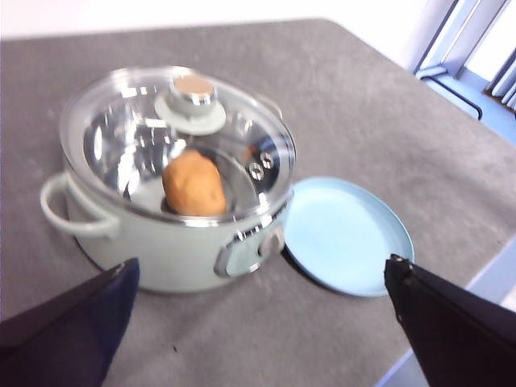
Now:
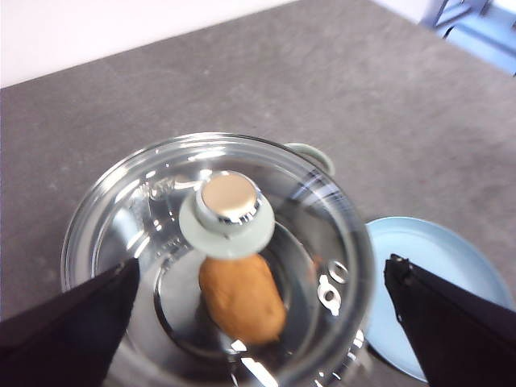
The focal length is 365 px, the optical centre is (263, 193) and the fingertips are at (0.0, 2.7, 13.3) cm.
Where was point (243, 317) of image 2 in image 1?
[192, 195]
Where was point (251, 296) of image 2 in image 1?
[201, 182]
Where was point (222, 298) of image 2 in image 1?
[179, 182]
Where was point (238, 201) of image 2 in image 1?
[200, 91]
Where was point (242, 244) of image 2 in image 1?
[198, 126]
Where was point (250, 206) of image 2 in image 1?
[207, 95]
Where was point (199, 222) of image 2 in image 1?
[170, 107]
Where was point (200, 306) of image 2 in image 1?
[160, 206]
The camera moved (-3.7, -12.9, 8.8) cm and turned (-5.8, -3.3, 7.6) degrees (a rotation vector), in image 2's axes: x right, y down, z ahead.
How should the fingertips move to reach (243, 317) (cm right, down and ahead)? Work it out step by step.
Same point in image 1: (192, 195)
Lens distortion: small
With the camera's turn undone = (192, 195) rotated by (5.8, 3.3, -7.6) degrees = (212, 166)
Parallax in y = 166 - 317 = -151 px
Pixels from centre = 166 - 193 = -27 px
Depth = (focal length * move down - pixels from centre * move ahead) / parallax = (365 * (-12.9) - (-27) * 8.8) / (-151) = (-4708.5 - (-237.6)) / (-151) = -4470.9 / (-151) = 29.6 cm
Right of the camera = (x - centre x) * depth / focal length = (243 - 263) * 29.6 / 365 = -1.6 cm
Down from the camera = (y - centre y) * depth / focal length = (317 - 193) * 29.6 / 365 = 10.1 cm
From the fingertips = (right, down, depth) - fingertips = (-1.6, 10.1, 29.6) - (0.0, 2.7, 13.3) = (-1.6, 7.4, 16.3) cm
Is that point where the fingertips would close? no
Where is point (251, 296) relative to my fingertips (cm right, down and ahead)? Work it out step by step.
Same point in image 1: (201, 182)
Lens distortion: small
With the camera's turn undone = (201, 182) rotated by (5.8, 3.3, -7.6) degrees = (219, 152)
Parallax in y = 152 - 296 = -144 px
Pixels from centre = 152 - 193 = -41 px
Depth = (focal length * move down - pixels from centre * move ahead) / parallax = (365 * (-12.9) - (-41) * 8.8) / (-144) = (-4708.5 - (-360.8)) / (-144) = -4347.7 / (-144) = 30.2 cm
Right of the camera = (x - centre x) * depth / focal length = (251 - 263) * 30.2 / 365 = -1.0 cm
Down from the camera = (y - centre y) * depth / focal length = (296 - 193) * 30.2 / 365 = 8.5 cm
From the fingertips = (right, down, depth) - fingertips = (-1.0, 8.5, 30.2) - (0.0, 2.7, 13.3) = (-1.0, 5.8, 16.9) cm
Is that point where the fingertips would close? no
